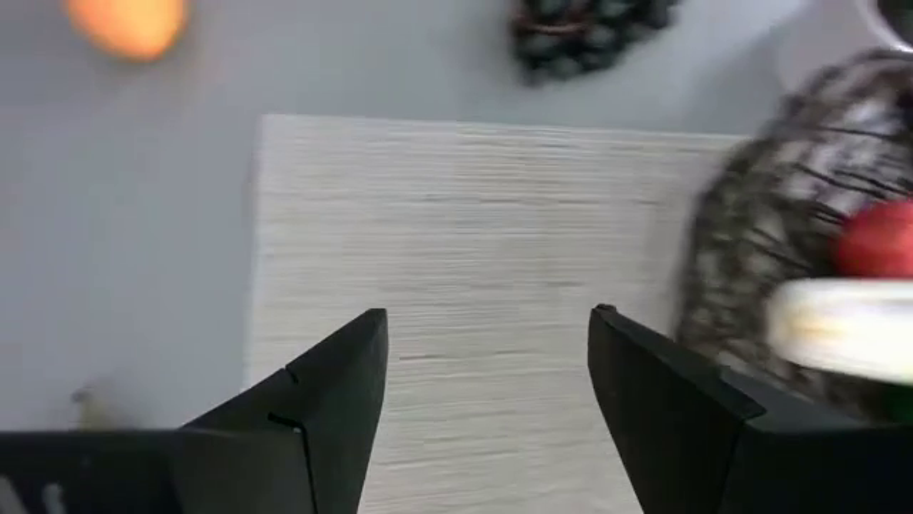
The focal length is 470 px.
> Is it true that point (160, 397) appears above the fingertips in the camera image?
No.
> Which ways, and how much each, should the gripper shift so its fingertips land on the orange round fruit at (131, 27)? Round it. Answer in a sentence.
The three-part move needed to put the fingertips on the orange round fruit at (131, 27) is 7 inches left, 3 inches up and 7 inches forward.
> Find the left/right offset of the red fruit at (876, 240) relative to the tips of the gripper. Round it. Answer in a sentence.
With respect to the gripper tips, the lateral displacement of the red fruit at (876, 240) is 10 inches right.
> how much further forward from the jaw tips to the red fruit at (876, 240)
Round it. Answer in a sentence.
The fingertips would draw level with the red fruit at (876, 240) after a forward move of 7 inches.
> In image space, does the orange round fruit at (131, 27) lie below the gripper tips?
No.
